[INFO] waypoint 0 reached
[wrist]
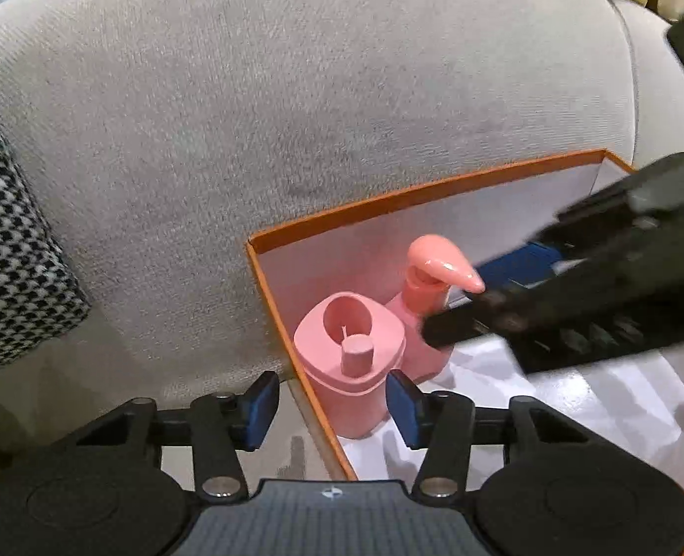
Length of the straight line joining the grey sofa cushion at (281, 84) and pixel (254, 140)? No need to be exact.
3 centimetres
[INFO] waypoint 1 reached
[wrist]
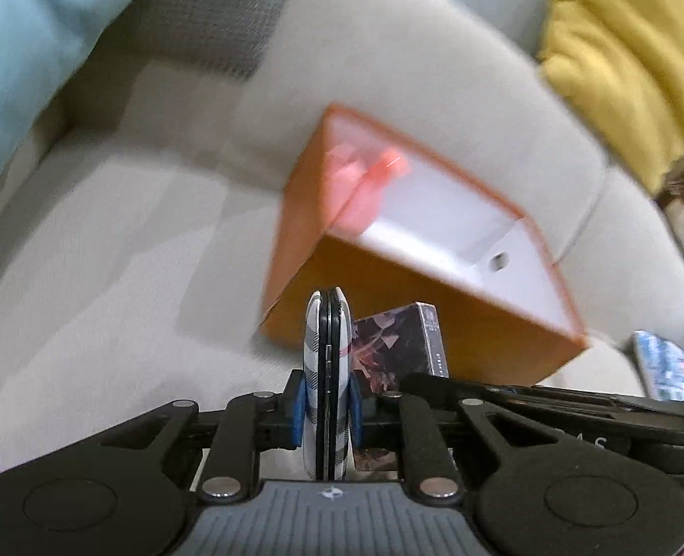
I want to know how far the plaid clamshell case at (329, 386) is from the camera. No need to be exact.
12 centimetres
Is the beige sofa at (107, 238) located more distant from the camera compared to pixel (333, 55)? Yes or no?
No
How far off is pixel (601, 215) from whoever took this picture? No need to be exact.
48 centimetres
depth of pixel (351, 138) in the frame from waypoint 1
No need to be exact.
37 centimetres
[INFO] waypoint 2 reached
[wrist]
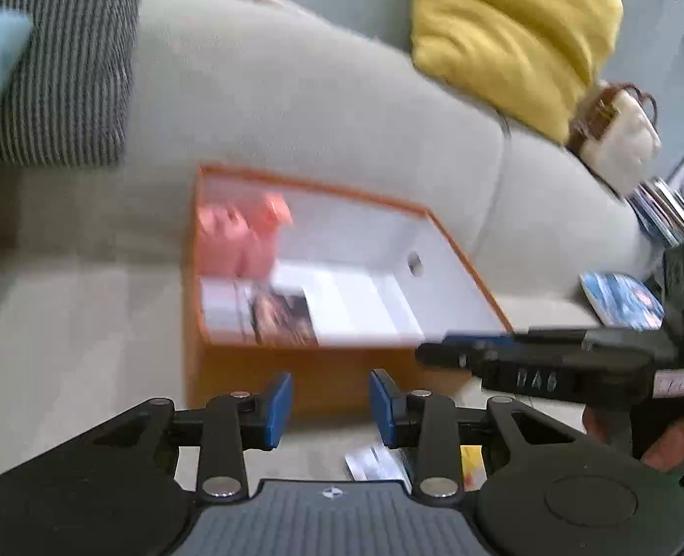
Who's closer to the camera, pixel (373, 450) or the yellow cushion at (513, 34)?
Pixel (373, 450)
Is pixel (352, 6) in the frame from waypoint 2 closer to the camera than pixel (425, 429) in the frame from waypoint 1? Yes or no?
No
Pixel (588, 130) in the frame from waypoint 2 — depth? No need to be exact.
62 centimetres
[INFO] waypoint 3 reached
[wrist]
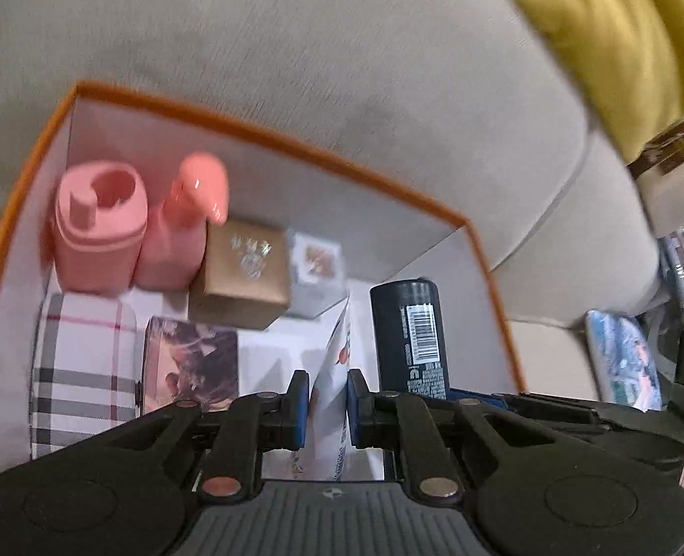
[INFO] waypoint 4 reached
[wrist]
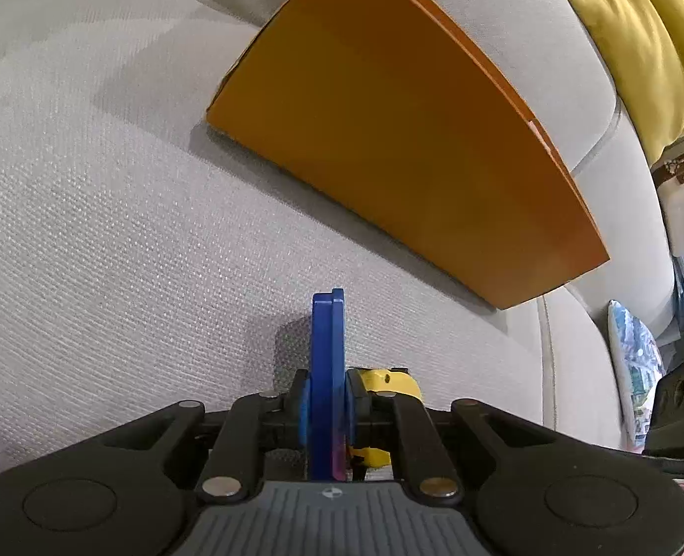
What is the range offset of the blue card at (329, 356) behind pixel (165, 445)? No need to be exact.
6 centimetres
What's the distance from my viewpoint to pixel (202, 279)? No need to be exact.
14 centimetres
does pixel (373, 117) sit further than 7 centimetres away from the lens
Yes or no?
Yes
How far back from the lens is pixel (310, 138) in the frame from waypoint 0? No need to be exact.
18 centimetres
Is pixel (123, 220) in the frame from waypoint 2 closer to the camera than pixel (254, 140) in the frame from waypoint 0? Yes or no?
No
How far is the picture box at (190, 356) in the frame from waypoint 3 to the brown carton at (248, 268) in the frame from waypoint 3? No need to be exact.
6 centimetres
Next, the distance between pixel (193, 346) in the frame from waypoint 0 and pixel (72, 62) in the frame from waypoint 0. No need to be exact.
18 centimetres
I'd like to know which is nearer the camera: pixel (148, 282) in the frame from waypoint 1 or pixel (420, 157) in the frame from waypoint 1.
Pixel (148, 282) in the frame from waypoint 1
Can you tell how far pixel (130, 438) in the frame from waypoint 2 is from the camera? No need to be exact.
7 centimetres
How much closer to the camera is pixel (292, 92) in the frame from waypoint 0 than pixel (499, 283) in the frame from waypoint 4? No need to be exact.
9 centimetres
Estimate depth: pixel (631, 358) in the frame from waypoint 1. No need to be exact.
63 centimetres
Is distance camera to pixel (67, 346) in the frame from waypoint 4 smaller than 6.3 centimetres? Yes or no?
No
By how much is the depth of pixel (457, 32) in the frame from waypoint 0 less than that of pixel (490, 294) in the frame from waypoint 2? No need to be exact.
17 centimetres
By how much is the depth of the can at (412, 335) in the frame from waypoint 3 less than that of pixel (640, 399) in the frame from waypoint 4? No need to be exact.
36 centimetres
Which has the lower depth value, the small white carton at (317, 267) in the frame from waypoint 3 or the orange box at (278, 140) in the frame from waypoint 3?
The orange box
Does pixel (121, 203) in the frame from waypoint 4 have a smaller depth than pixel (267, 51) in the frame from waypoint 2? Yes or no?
Yes
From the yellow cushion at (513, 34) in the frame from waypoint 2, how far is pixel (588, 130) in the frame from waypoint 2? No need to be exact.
36 centimetres
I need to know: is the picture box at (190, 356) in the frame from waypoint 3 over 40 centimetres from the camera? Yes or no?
No
